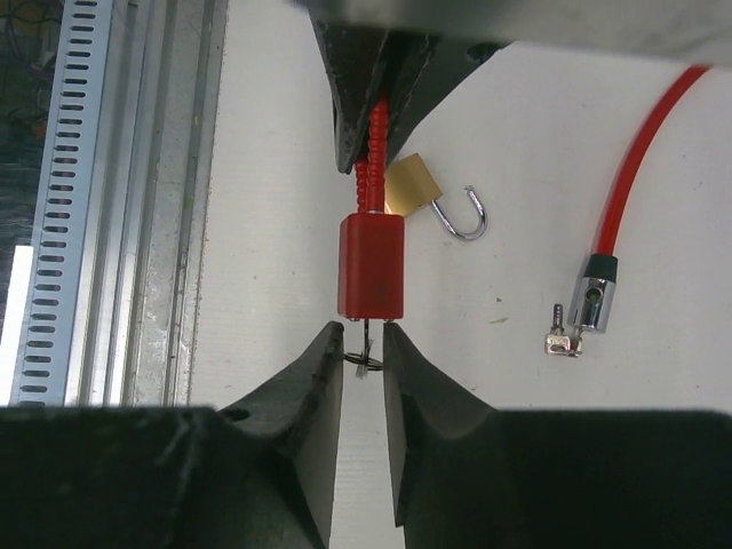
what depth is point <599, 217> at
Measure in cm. 36.8cm
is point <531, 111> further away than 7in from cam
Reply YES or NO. YES
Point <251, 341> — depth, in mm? 335mm
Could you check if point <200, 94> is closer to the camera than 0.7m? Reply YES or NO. YES
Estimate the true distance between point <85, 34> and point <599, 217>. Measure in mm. 445mm
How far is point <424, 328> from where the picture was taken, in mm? 347mm
